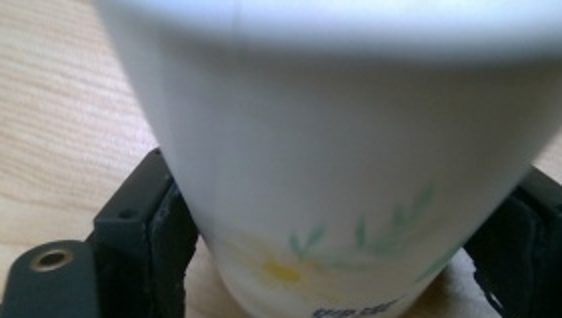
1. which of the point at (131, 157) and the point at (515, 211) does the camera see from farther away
The point at (131, 157) is further away.
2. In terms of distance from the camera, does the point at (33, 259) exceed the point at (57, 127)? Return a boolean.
False
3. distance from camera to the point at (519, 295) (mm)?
Looks like 74 millimetres.
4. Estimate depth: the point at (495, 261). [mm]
Maybe 81 millimetres.
